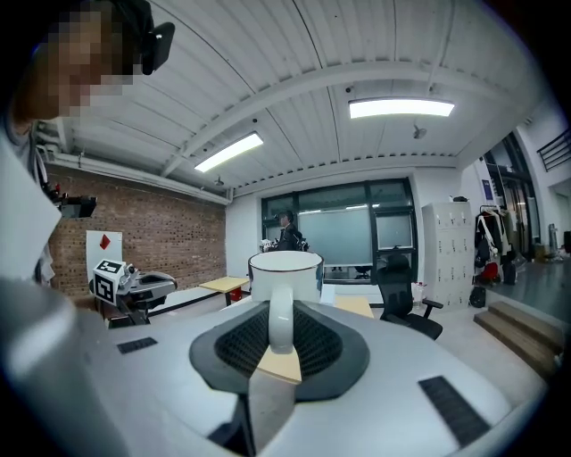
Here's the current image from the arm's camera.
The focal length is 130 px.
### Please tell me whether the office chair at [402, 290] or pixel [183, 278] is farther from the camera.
pixel [183, 278]

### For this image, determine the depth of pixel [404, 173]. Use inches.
89.3

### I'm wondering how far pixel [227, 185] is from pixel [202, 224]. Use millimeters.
1246

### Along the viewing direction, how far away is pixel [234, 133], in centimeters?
171.1

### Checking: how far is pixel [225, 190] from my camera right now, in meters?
3.711

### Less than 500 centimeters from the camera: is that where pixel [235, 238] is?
yep

